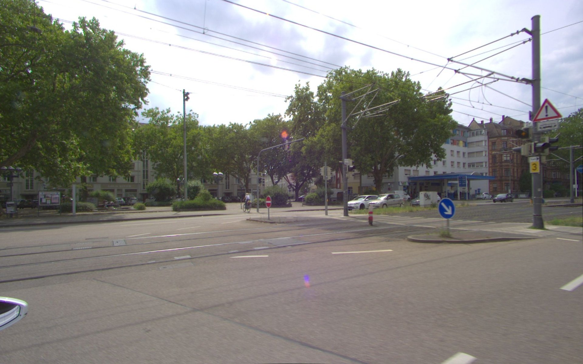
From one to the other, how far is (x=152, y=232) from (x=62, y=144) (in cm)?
2611

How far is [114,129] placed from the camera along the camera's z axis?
2407cm

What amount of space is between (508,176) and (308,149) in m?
61.8

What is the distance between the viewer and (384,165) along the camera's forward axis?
49127 millimetres

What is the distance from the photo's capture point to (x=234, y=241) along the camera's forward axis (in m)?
9.12

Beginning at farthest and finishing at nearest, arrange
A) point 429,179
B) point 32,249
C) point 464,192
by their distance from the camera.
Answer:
1. point 464,192
2. point 429,179
3. point 32,249

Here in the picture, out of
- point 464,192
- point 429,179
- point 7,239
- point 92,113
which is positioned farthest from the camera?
point 464,192

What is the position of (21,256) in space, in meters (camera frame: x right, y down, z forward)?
(-6.48, 1.59, 7.13)

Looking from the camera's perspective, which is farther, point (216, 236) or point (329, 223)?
point (329, 223)

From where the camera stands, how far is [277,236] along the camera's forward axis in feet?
33.1

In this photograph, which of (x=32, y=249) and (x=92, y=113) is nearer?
(x=32, y=249)

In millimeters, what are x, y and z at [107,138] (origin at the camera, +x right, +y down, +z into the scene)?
(-17094, -4396, 27688)

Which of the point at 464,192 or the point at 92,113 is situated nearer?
the point at 92,113

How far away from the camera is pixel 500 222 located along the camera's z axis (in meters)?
14.3

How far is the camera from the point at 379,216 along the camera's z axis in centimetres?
1839

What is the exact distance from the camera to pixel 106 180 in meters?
69.8

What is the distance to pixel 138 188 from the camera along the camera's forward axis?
73618 millimetres

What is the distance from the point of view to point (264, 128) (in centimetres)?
6667

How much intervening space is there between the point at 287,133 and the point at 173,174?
26299 millimetres

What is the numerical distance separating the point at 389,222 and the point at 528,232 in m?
5.51

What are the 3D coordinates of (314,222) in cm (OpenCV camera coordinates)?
(110, 168, 1483)

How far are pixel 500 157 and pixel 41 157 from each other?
93.7 metres

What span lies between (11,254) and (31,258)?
1232 mm
